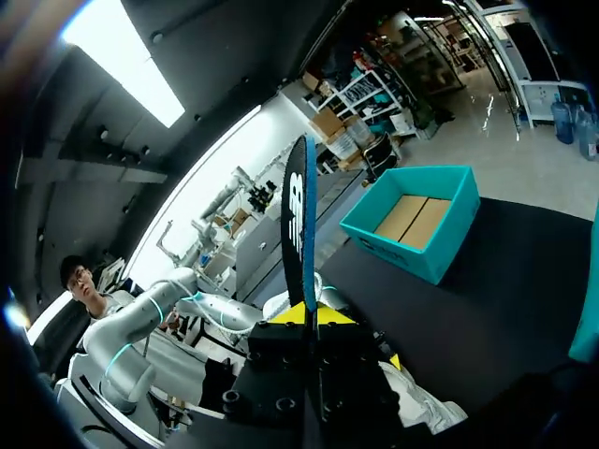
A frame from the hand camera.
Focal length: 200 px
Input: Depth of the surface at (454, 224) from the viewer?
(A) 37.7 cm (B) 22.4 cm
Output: A
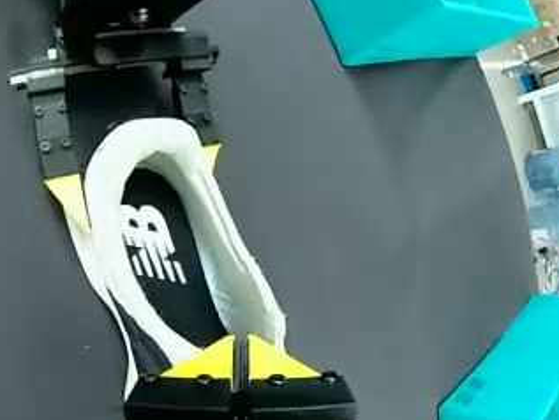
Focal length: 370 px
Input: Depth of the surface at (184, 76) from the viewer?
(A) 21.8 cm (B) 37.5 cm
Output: A
